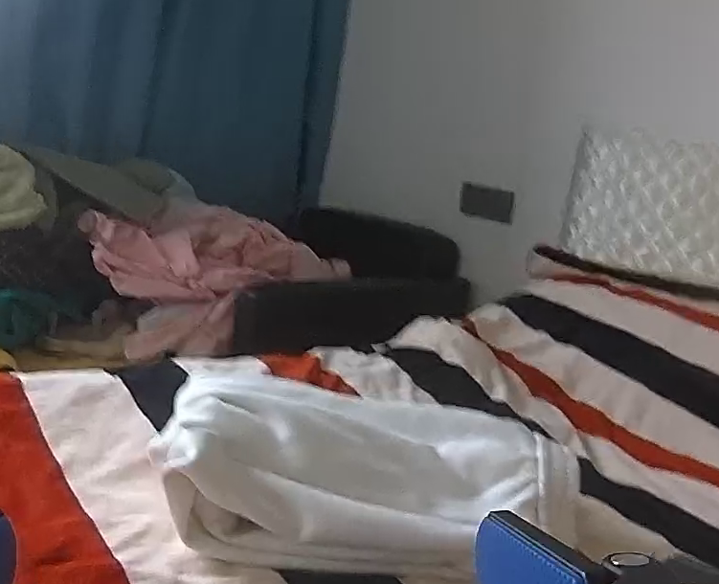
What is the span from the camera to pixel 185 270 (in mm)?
1510

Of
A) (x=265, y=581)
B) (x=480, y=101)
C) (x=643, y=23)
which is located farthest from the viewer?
(x=480, y=101)

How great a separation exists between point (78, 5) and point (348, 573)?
1614 millimetres

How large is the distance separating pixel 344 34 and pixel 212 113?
51.1 centimetres

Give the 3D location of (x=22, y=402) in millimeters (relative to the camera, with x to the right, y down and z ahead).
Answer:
(-374, 121, 724)

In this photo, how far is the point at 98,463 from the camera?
0.646 metres

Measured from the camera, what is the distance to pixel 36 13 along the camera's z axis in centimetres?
154.7

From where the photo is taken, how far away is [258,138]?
214.4 centimetres

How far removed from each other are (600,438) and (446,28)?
1.294 m

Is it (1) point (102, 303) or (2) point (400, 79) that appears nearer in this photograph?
(1) point (102, 303)

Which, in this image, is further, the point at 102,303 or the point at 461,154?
the point at 461,154

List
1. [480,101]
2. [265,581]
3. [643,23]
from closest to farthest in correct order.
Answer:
1. [265,581]
2. [643,23]
3. [480,101]

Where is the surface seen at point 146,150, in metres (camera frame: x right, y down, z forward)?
(-0.579, -0.397, 1.878)

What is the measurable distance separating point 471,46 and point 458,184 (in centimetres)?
37.3

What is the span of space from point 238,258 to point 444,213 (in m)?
0.583

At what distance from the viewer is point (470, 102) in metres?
1.822

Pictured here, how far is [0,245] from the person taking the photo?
135.4 cm

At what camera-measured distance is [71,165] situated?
1.641m

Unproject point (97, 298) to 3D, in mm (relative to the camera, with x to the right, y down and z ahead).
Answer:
(-576, 9, 1497)

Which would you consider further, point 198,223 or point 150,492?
point 198,223

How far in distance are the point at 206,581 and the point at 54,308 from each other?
101.7 cm

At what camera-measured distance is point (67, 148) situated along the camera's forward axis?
1695 mm

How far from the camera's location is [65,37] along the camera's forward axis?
1.626 m
